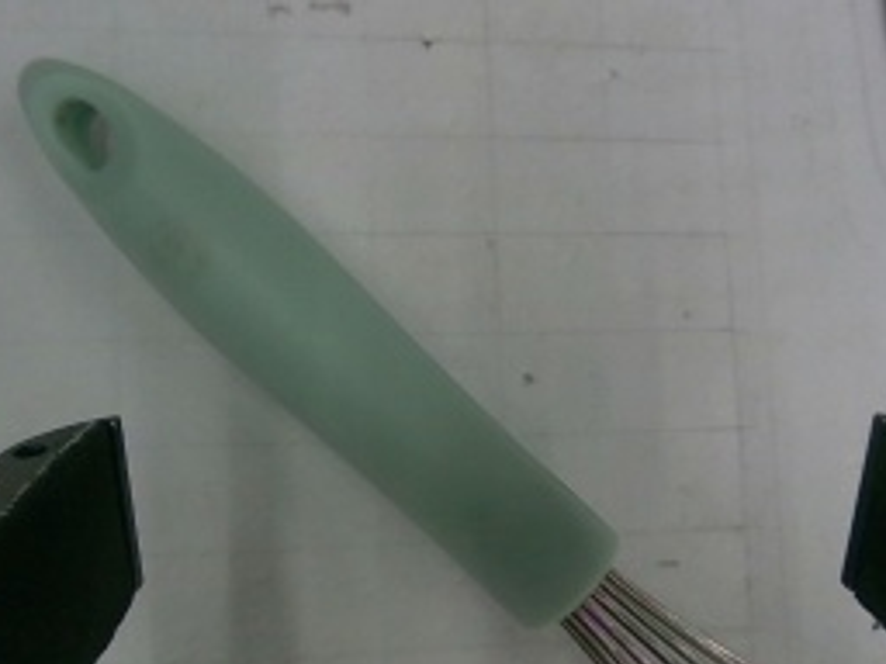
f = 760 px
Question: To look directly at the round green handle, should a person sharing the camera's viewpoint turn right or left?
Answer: left

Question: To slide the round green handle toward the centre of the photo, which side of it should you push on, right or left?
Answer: left

